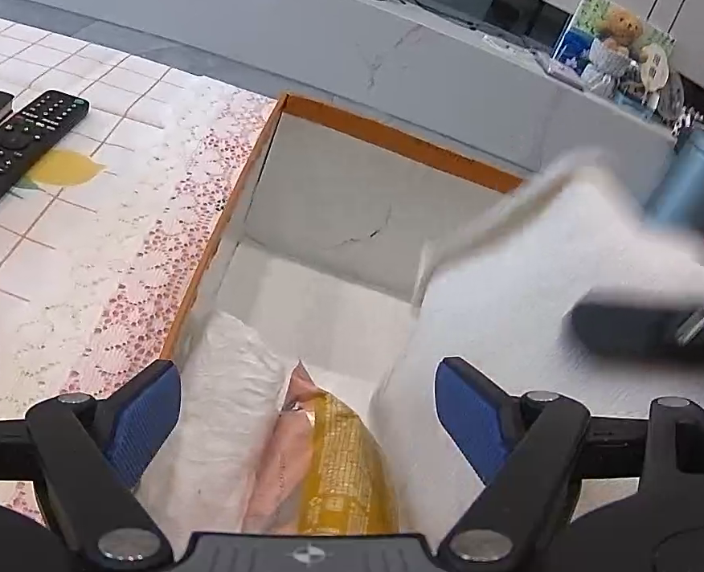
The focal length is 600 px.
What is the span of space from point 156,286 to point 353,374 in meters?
0.127

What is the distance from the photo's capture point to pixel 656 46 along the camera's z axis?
1.704 m

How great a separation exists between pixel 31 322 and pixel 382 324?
0.215 m

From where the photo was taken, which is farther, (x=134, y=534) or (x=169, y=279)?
(x=169, y=279)

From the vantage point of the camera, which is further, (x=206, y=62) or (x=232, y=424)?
(x=206, y=62)

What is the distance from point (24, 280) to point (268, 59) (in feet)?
4.929

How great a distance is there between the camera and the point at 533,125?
172.6 centimetres

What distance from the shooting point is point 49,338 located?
28.6 centimetres

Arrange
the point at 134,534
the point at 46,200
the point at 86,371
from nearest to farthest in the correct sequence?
the point at 134,534
the point at 86,371
the point at 46,200

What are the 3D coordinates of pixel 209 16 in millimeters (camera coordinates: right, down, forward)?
(-405, -772, 1579)

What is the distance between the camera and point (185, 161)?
0.450m

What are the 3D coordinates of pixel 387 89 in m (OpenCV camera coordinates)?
(0.109, -0.568, 1.693)

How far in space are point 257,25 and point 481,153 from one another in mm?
767

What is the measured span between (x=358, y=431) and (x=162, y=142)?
12.46 inches

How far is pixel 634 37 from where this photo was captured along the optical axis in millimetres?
1690

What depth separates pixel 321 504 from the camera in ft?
0.701

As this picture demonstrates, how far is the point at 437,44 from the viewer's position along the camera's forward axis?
160.1cm

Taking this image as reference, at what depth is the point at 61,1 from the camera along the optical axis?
154.8cm

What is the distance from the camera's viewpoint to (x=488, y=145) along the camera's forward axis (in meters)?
1.776

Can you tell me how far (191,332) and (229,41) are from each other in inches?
63.35

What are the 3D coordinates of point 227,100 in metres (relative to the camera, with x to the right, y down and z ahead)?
(-0.119, -0.177, 0.551)

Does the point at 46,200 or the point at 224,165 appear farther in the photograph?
the point at 224,165

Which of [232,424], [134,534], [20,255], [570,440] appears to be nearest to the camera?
[134,534]
